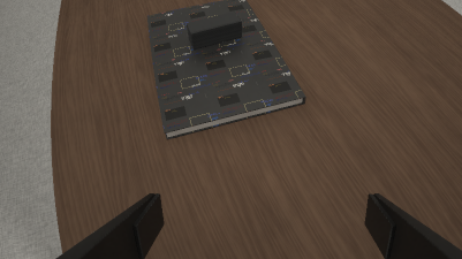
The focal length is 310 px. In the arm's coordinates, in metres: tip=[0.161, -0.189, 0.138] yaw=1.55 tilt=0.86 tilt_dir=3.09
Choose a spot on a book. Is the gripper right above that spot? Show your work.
Book: at (217, 71)
Where the gripper would land, going straight down: (260, 254)
Gap right in the image ≈ -0.048 m
Gap up in the image ≈ 0.181 m
Image right, in the arm's axes = (cos(yaw), sin(yaw)) = (cos(1.55), sin(1.55)) = (0.021, 1.000)
Image up, in the arm's axes = (-sin(yaw), cos(yaw)) = (-1.000, 0.021)
Move = gap right × image right + gap up × image up = -0.048 × (0.021, 1.000) + 0.181 × (-1.000, 0.021) = (-0.182, -0.044) m
Target = tip + move = (0.161, -0.189) + (-0.182, -0.044) = (-0.021, -0.233) m
Distance to move = √((-0.182)² + (-0.044)²) = 0.187 m
Lined up (within 0.02 m)? 0.187 ≥ 0.02, so no
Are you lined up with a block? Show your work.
Block: at (214, 30)
Where the gripper would land, going straight down: (260, 254)
Gap right in the image ≈ -0.054 m
Gap up in the image ≈ 0.227 m
Image right, in the arm's axes = (cos(yaw), sin(yaw)) = (cos(1.55), sin(1.55)) = (0.021, 1.000)
Image up, in the arm's axes = (-sin(yaw), cos(yaw)) = (-1.000, 0.021)
Move = gap right × image right + gap up × image up = -0.054 × (0.021, 1.000) + 0.227 × (-1.000, 0.021) = (-0.228, -0.049) m
Target = tip + move = (0.161, -0.189) + (-0.228, -0.049) = (-0.067, -0.238) m
Distance to move = √((-0.228)² + (-0.049)²) = 0.233 m
Lined up (within 0.02 m)? 0.233 ≥ 0.02, so no
